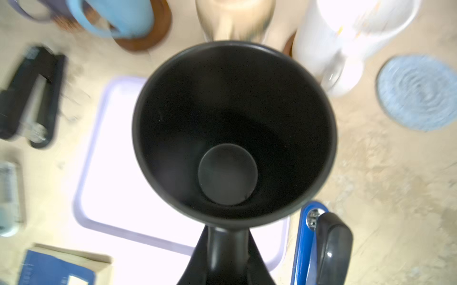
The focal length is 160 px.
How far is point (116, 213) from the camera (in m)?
0.237
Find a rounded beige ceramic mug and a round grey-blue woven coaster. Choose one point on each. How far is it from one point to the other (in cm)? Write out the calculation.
Rounded beige ceramic mug: pixel (238, 20), depth ≈ 17.9 cm
Round grey-blue woven coaster: pixel (416, 82), depth ≈ 22.8 cm
Offset across the image ≈ 26.1 cm
Depth offset = 22.8 - 17.9 = 4.9 cm
Distance = √(offset across the image² + depth offset²) = √(26.1² + 4.9²) = 26.6 cm
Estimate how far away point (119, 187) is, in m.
0.242
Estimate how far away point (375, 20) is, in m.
0.184
